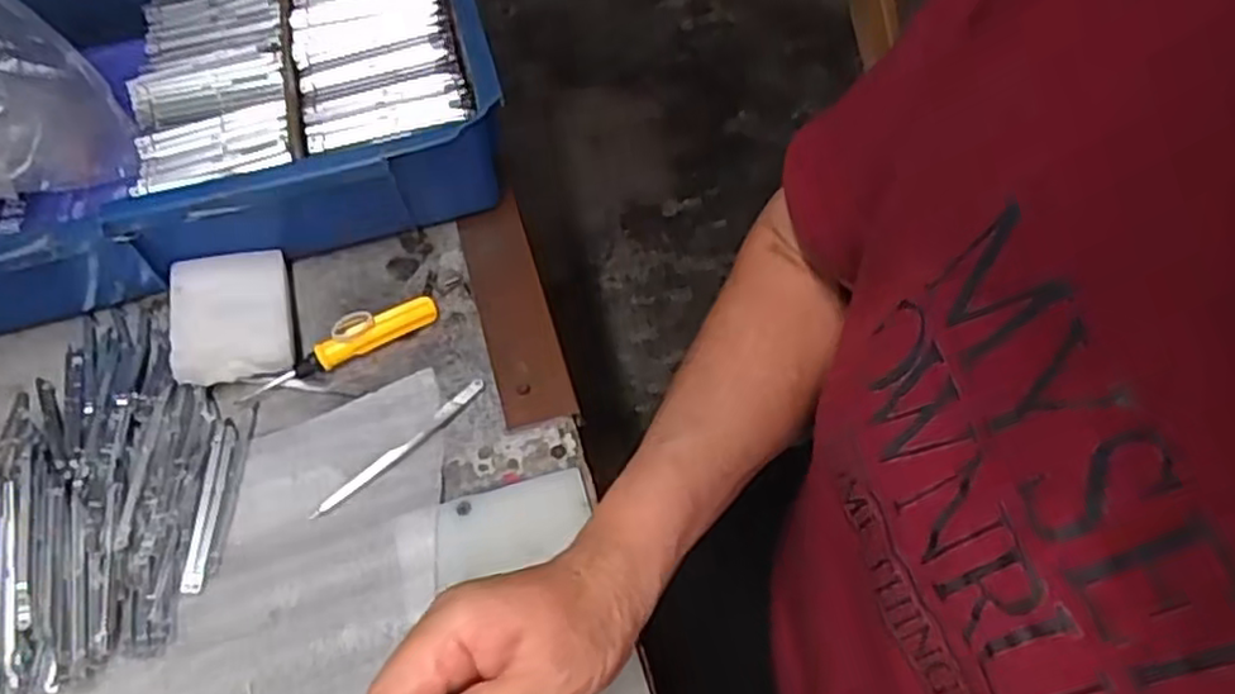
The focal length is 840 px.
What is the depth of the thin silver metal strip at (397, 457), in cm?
43.8
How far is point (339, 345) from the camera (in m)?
0.46
